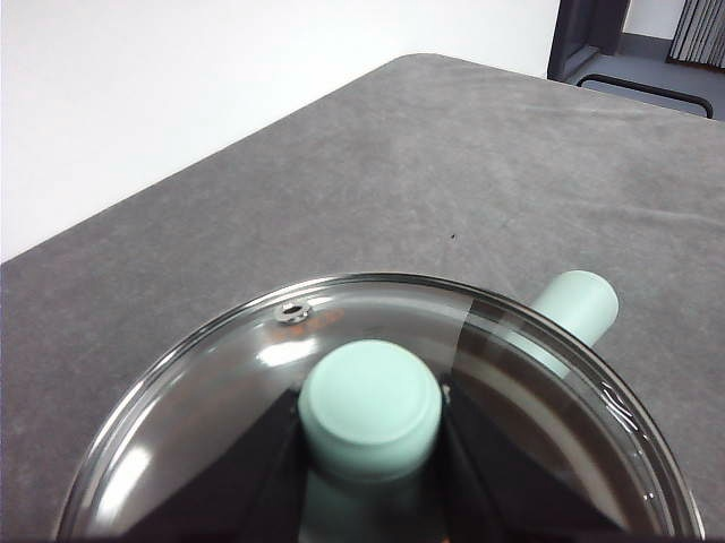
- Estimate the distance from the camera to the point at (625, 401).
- 6.1 in
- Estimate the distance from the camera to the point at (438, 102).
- 25.8 in
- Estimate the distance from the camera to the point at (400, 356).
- 4.5 in
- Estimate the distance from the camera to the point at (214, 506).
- 2.9 in
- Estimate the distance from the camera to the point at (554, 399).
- 6.4 in
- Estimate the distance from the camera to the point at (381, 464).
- 3.9 in
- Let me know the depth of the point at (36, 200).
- 17.3 in
